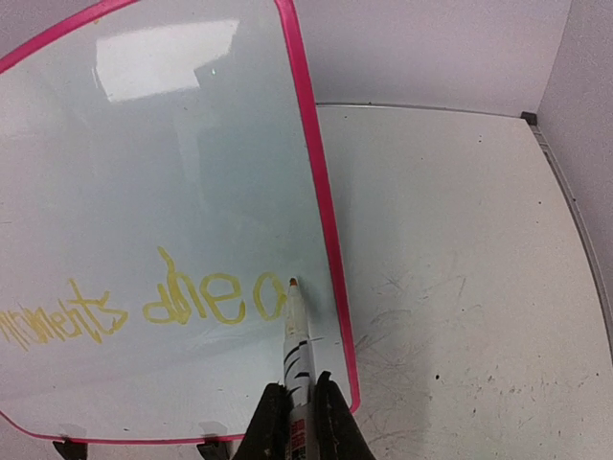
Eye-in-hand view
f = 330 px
I need the actual distance from the point at (52, 241) to the white marker at (297, 335), not the on-screen one. [centimeters] Round it.
Answer:
13 cm.
If you stretched a string from the point at (501, 282) straight to the point at (442, 244), how long would it be, in centimeters? Round it.
Answer:
8 cm.
80 cm — is the point at (401, 215) closer than that to the camera?
Answer:
Yes.
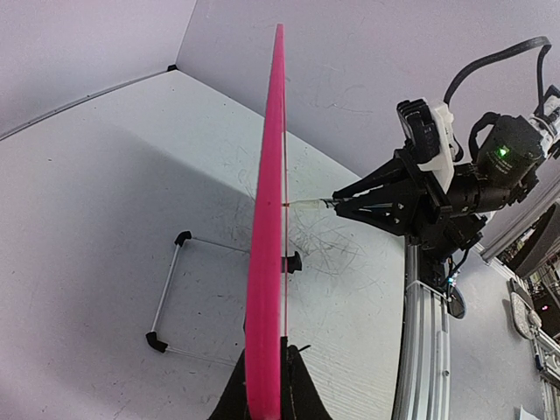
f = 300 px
I need the actual distance from the board at (267, 262) to the point at (273, 13), not the on-screen one. [centimeters] Round it.
Answer:
72 cm.
If you stretched a string from the point at (208, 278) straight to the point at (212, 166), how long would it be, in centimeters? Round it.
Answer:
22 cm.
10 cm — is the board at (267, 262) closer than that to the camera?
Answer:
Yes.
